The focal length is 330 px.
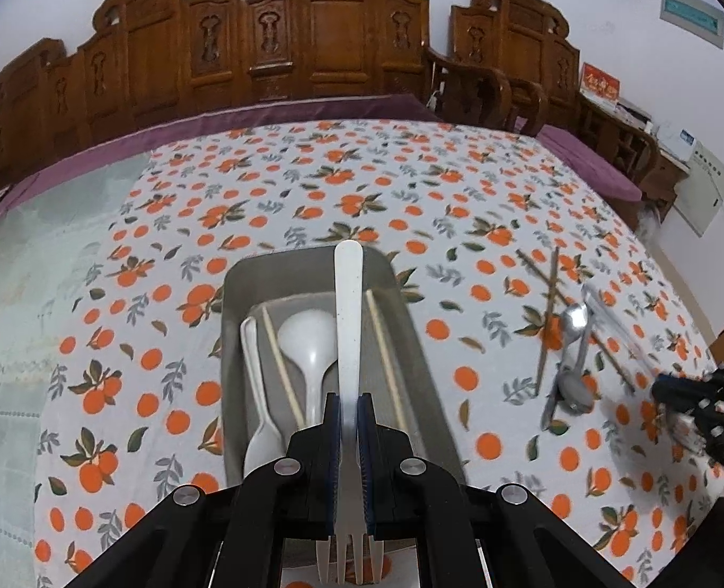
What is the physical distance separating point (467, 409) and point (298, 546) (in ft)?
0.506

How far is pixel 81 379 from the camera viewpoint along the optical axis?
0.206 m

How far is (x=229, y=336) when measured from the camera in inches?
8.13

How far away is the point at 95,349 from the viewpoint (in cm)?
22.8

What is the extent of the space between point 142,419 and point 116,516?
0.082 meters

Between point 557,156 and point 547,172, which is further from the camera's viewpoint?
point 557,156

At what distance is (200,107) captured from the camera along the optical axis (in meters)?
0.970

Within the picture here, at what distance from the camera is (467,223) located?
37.5 centimetres

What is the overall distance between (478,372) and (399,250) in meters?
0.149

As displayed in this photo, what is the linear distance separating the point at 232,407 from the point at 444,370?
6.25 inches

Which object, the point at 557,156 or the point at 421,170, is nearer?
the point at 421,170

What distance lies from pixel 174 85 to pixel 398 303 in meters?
1.269

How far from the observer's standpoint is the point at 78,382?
0.203 m

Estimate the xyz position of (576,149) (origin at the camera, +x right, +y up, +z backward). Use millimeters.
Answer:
(831, 578, -973)

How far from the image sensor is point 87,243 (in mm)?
329

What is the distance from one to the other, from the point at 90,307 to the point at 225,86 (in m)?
1.069

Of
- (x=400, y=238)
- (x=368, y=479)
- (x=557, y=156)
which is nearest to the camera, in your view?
(x=368, y=479)

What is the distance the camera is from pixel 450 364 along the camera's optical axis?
24.9 centimetres

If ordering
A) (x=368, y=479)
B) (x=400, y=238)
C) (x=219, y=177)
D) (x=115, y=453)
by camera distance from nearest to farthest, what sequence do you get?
(x=368, y=479) < (x=115, y=453) < (x=400, y=238) < (x=219, y=177)

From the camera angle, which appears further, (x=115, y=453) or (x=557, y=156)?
(x=557, y=156)

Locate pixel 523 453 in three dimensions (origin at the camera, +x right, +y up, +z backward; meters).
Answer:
(0.123, -0.116, -0.201)

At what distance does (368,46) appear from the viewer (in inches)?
38.18

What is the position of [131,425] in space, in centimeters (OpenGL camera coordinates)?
(-17.8, -9.8, -19.0)
